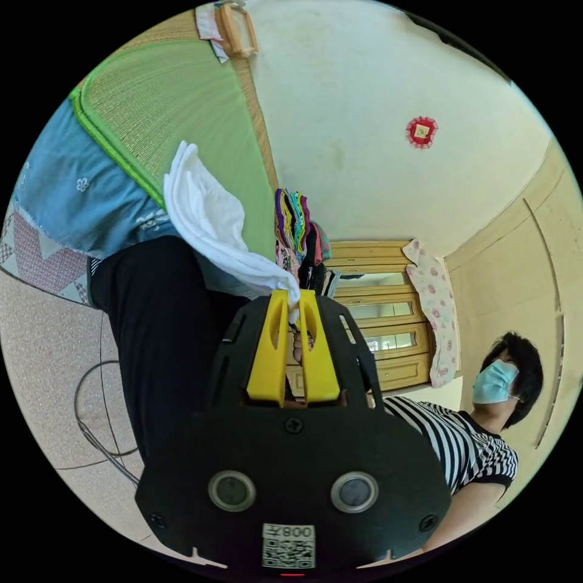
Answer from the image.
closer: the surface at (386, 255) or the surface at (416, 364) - The surface at (416, 364)
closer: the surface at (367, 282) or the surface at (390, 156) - The surface at (390, 156)
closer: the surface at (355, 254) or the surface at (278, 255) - The surface at (278, 255)
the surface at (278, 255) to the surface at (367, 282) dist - 1.60 meters
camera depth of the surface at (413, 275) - 2.26 meters
